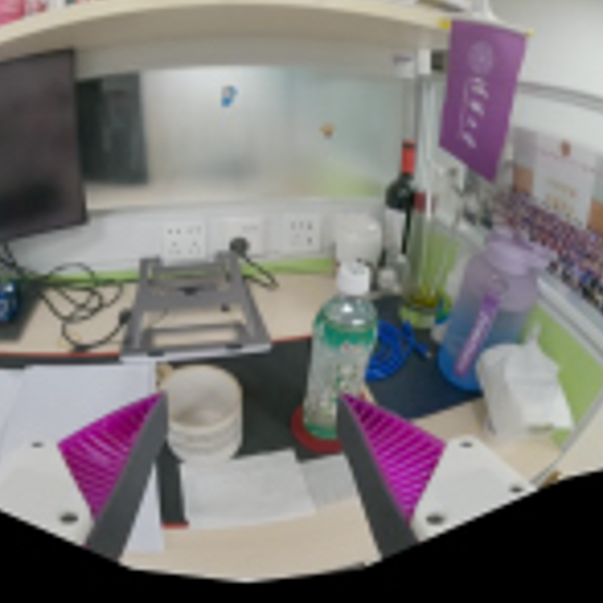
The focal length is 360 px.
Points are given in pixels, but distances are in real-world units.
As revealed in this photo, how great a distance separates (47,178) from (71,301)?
242mm

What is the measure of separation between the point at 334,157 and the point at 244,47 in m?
0.279

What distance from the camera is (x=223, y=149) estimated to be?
2.000 feet

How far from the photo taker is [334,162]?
0.677m

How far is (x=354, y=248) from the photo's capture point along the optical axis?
636 mm

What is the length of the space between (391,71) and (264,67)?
253mm

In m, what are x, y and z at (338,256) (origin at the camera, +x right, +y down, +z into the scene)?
(0.069, -0.082, 0.660)

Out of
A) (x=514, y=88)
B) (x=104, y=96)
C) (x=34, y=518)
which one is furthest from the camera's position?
(x=104, y=96)

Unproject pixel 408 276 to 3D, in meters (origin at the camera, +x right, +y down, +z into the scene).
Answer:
(0.194, -0.040, 0.629)

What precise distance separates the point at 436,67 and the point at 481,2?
1.641 feet

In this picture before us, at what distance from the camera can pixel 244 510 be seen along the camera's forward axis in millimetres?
319

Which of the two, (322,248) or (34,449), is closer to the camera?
(34,449)

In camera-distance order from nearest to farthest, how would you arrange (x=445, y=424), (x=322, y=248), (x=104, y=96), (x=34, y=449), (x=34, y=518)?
(x=34, y=518) → (x=34, y=449) → (x=445, y=424) → (x=104, y=96) → (x=322, y=248)

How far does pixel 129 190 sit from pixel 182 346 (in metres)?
0.326

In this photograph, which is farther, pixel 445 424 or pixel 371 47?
pixel 371 47

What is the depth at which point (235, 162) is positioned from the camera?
629 millimetres

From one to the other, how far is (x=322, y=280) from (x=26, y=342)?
573 mm

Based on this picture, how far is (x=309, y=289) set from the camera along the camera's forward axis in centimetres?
69.4

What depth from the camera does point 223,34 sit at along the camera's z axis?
0.465 m

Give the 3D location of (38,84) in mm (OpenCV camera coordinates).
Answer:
(-403, -334, 368)

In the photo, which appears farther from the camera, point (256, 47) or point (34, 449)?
point (256, 47)

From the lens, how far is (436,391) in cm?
48.1

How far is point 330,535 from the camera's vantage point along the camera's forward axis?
0.304m
